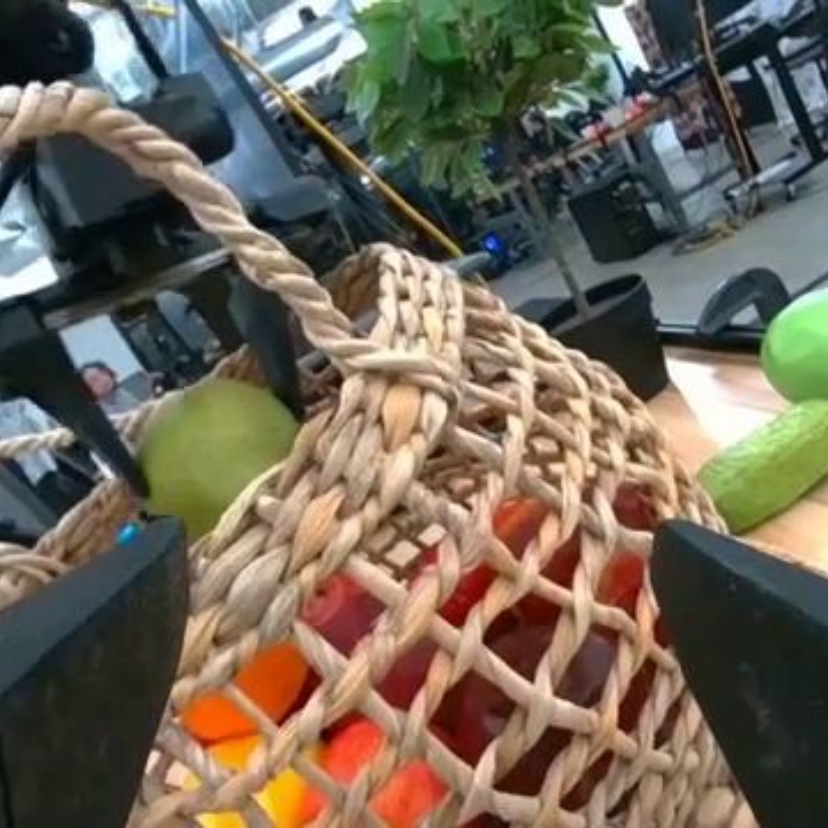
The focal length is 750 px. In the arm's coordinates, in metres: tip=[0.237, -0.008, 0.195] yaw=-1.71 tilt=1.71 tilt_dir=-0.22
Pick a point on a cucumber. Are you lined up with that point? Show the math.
Cucumber: at (780, 461)
Going straight down, the gripper lands: below the picture
Gap right in the picture ≈ 0.167 m
Gap up in the picture ≈ 0.317 m
Picture right, in the arm's axes = (cos(yaw), sin(yaw)) = (cos(-1.71), sin(-1.71)) = (-0.139, -0.990)
Picture up, in the arm's axes = (-sin(yaw), cos(yaw)) = (0.990, -0.139)
Move = gap right * picture right + gap up * picture up = 0.167 * (-0.139, -0.990) + 0.317 * (0.990, -0.139) = (0.291, -0.209) m
New position = tip + move = (0.237, -0.008) + (0.291, -0.209) = (0.528, -0.217) m
Length of the move = sqrt(0.291^2 + (-0.209)^2) = 0.358 m
Lined up (within 0.02 m)? 0.358 >= 0.02, so no
